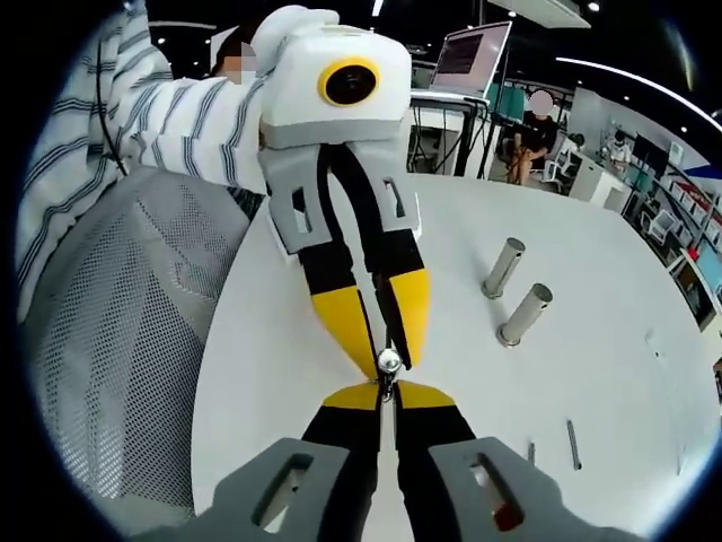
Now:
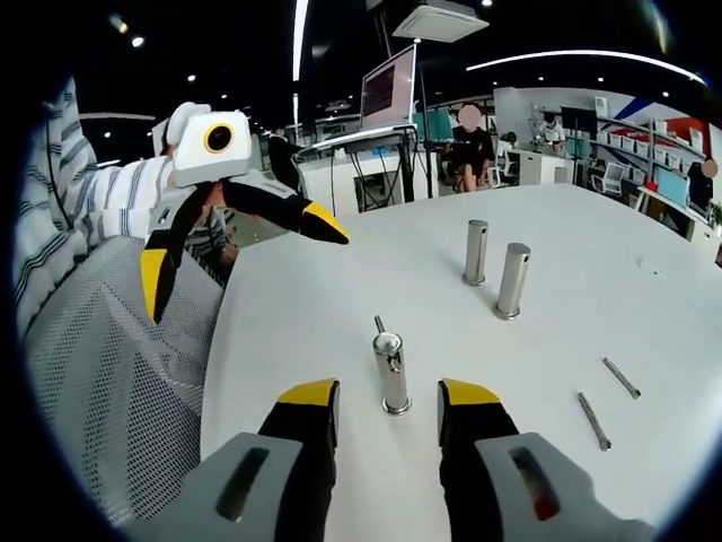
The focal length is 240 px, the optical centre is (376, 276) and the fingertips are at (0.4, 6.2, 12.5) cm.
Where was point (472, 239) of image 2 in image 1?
[504, 257]
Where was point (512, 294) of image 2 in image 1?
[520, 327]
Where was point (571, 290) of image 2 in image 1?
[574, 340]
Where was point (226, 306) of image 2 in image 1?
[248, 242]
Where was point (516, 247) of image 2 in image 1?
[540, 290]
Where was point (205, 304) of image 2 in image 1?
[227, 229]
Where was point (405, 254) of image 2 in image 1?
[437, 239]
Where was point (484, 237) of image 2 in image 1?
[516, 260]
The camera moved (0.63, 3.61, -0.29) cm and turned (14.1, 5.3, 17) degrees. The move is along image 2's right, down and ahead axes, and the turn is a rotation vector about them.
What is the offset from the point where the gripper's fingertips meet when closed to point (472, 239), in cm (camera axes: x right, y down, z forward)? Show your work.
Same point in image 1: (504, 257)
Lens distortion: too large to triangulate
Estimated depth ≈ 21.2 cm
Right of the camera ≈ 9.0 cm
Down from the camera ≈ -3.4 cm
Offset = (right, down, depth) − fingertips = (9.0, -3.4, 21.2) − (0.4, 6.2, 12.5) = (8.6, -9.6, 8.7) cm
Between the fingers? no
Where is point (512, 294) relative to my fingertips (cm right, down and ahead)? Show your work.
Same point in image 1: (520, 327)
Lens distortion: large, but it mostly cancels out here
Without the rotation = (520, 327) rotated by (-14.1, -5.3, -17) degrees = (516, 344)
Parallax in y = 344 − 294 = 50 px
Pixels from centre = 344 − 276 = 68 px
Depth = (focal length × move down − pixels from centre × move ahead) ÷ parallax = (240 × 3.61 − 68 × (-0.29)) ÷ 50 = (866.4 − (-19.72)) ÷ 50 = 886.12 ÷ 50 = 17.7 cm
Right of the camera ≈ 11.3 cm
Down from the camera ≈ 1.5 cm
Offset = (right, down, depth) − fingertips = (11.3, 1.5, 17.7) − (0.4, 6.2, 12.5) = (10.9, -4.7, 5.2) cm
Between the fingers? no
